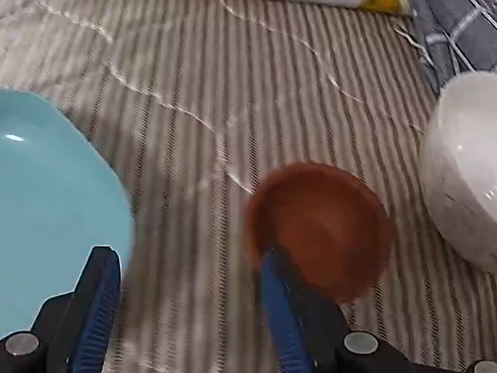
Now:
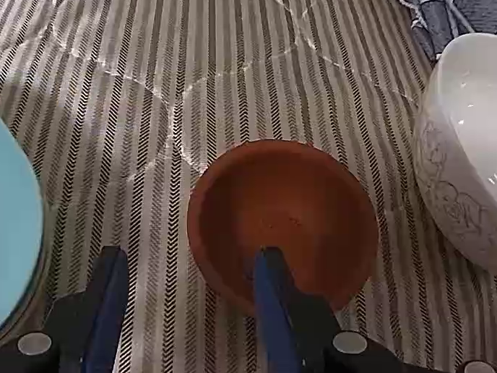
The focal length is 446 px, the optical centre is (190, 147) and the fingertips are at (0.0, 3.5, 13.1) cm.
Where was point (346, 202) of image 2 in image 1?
[365, 213]
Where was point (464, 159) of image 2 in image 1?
[462, 180]
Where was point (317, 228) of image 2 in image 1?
[342, 235]
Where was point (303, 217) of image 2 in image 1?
[331, 226]
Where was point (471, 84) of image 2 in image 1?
[468, 116]
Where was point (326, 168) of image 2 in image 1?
[348, 185]
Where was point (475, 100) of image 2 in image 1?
[472, 129]
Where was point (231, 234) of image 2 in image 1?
[273, 241]
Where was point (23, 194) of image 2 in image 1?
[114, 205]
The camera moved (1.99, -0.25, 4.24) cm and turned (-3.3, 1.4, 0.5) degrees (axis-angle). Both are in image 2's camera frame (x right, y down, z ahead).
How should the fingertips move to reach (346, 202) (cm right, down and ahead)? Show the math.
Match in image 1: (365, 213)
Lens distortion: too large to triangulate
Estimated depth ≈ 16.6 cm
Right of the camera ≈ 6.1 cm
Down from the camera ≈ 2.2 cm
From the fingertips = (right, down, depth) - fingertips = (6.1, 2.2, 16.6) - (0.0, 3.5, 13.1) = (6.1, -1.3, 3.5) cm
Is that point where the fingertips would close? no
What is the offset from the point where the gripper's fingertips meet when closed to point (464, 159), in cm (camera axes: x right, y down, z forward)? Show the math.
Match in image 1: (462, 180)
Lens distortion: too large to triangulate
Estimated depth ≈ 13.8 cm
Right of the camera ≈ 9.8 cm
Down from the camera ≈ 0.4 cm
From the fingertips = (right, down, depth) - fingertips = (9.8, 0.4, 13.8) - (0.0, 3.5, 13.1) = (9.8, -3.1, 0.7) cm
Is that point where the fingertips would close? no
